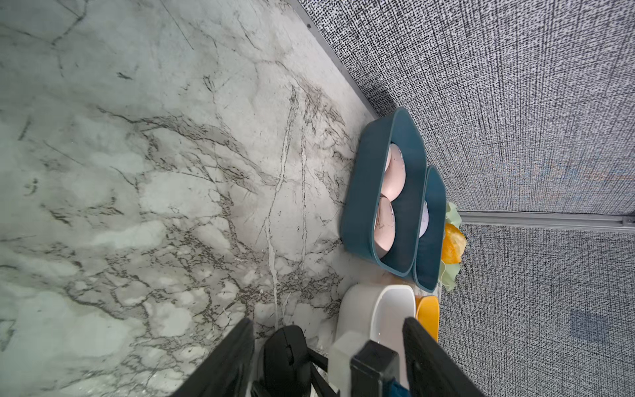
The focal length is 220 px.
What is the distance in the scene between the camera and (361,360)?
0.162 m

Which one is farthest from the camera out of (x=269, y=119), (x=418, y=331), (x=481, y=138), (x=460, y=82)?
(x=481, y=138)

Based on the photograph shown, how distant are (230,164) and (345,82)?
0.231 metres

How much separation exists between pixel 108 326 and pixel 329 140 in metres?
0.279

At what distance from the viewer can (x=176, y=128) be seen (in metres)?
0.177

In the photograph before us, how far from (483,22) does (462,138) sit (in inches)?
9.28

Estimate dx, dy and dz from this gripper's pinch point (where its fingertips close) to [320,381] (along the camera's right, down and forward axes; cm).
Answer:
(-0.4, 11.7, 12.6)

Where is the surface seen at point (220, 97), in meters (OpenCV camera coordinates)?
(-0.095, -0.090, 0.203)

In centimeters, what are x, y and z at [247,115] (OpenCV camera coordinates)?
(-7.7, -8.1, 22.3)

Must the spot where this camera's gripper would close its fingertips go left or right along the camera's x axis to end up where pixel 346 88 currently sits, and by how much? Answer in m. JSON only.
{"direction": "right", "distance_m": 0.036}

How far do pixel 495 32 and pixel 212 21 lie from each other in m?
0.340

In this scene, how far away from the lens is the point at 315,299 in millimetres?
296

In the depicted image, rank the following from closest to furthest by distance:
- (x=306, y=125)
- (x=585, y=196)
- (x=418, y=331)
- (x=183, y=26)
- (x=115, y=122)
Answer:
(x=418, y=331) → (x=115, y=122) → (x=183, y=26) → (x=306, y=125) → (x=585, y=196)

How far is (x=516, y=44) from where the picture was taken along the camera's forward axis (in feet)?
0.968

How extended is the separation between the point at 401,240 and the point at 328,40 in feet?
1.084

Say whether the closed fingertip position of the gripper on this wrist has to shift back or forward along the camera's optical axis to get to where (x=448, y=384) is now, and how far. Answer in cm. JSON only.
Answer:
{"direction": "back", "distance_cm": 3.6}

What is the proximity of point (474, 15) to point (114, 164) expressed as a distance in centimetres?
40.5

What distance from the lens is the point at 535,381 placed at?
60.5 cm

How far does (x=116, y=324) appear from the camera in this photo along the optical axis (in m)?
0.151

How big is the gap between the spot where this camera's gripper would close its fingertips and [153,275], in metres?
0.147

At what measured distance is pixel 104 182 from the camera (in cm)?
14.7

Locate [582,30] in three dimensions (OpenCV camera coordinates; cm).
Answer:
(31.0, -19.4, 26.7)

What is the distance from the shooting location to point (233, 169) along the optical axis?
21.3cm

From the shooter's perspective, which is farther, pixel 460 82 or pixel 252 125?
pixel 460 82

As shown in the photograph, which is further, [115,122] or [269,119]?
[269,119]

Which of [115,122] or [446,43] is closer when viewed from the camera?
[115,122]

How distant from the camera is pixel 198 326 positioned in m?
0.190
